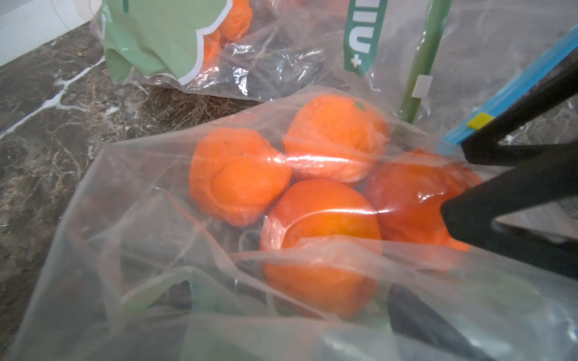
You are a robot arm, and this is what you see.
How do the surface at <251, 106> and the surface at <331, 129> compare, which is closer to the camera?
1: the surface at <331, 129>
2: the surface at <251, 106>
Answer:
1
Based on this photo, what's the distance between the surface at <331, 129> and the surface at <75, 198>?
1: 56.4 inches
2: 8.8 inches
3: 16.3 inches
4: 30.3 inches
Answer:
2
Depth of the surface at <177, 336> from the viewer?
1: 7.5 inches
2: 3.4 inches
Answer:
2
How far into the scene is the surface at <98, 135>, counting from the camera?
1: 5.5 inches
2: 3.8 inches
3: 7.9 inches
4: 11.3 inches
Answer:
3
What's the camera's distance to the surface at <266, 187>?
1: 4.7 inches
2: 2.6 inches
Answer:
1
